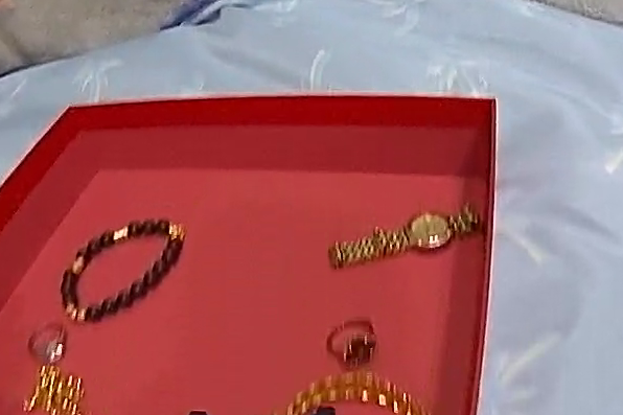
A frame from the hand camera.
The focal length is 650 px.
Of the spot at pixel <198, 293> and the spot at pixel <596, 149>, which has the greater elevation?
spot at pixel <596, 149>
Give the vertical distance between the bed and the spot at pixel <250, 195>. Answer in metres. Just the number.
0.000
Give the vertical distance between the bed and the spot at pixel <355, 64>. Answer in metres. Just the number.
0.041
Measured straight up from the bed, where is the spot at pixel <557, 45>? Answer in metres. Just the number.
0.049
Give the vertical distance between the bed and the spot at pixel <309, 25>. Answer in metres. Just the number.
0.050
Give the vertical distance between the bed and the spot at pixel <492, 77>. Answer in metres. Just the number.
0.038
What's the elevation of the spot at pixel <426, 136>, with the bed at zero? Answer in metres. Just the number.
0.031
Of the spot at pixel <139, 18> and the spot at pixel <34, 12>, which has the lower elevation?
spot at pixel <139, 18>
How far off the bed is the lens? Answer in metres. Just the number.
0.211
